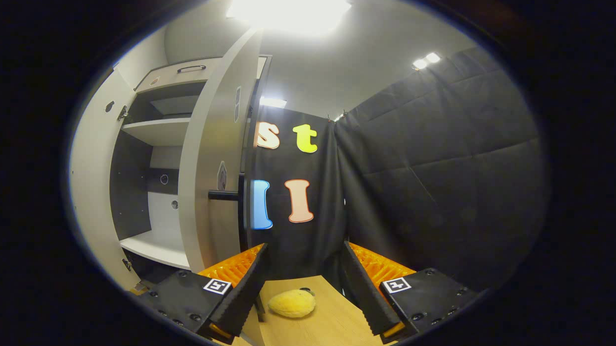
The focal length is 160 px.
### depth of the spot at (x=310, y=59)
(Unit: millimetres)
Somewhere near 1315mm.

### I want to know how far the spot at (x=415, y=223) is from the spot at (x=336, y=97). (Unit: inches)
69.0in or so.

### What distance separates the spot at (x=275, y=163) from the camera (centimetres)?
Roughly 96.8cm from the viewpoint.

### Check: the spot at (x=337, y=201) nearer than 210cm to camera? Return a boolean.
True

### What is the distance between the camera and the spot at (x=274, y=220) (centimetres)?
Approximately 86.3cm.

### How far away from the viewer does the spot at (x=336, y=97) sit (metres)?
It's roughly 1.726m from the lens.

